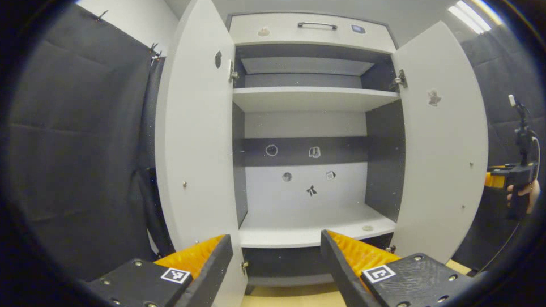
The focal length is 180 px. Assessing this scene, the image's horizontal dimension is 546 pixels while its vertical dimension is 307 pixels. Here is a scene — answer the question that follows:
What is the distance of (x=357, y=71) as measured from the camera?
60.4 centimetres

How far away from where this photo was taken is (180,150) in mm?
205

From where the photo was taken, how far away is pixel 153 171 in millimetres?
888

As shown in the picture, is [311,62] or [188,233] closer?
[188,233]

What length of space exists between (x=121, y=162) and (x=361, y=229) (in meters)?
1.155

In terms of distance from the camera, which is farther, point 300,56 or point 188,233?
point 300,56

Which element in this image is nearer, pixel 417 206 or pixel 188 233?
pixel 188 233

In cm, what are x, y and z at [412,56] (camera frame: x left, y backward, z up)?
(-37.6, -30.4, 28.6)

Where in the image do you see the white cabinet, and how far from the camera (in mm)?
(306,30), 414 mm

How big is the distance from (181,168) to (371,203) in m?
0.718

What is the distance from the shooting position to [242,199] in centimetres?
63.1

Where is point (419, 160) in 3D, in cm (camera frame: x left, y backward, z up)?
(-37.6, -35.2, -2.6)

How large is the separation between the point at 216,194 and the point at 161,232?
94.8cm

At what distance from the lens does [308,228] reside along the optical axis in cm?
55.1

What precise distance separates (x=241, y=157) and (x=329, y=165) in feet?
1.156

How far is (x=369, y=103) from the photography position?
546 millimetres

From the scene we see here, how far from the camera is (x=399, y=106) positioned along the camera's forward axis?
1.442 feet

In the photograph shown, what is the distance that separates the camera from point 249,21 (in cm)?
42.3
